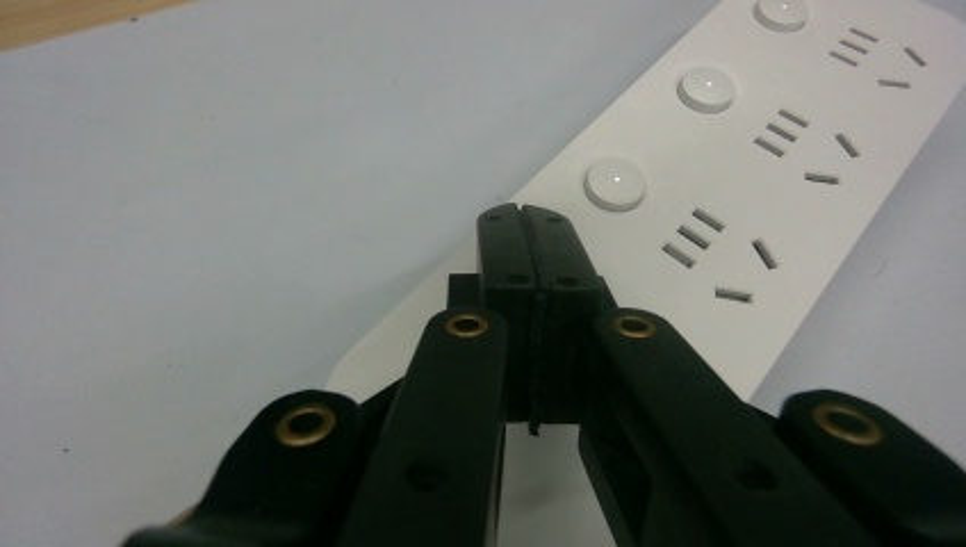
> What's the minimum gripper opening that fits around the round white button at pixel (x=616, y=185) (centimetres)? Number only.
1.5
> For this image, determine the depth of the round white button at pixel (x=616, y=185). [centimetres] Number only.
12.0
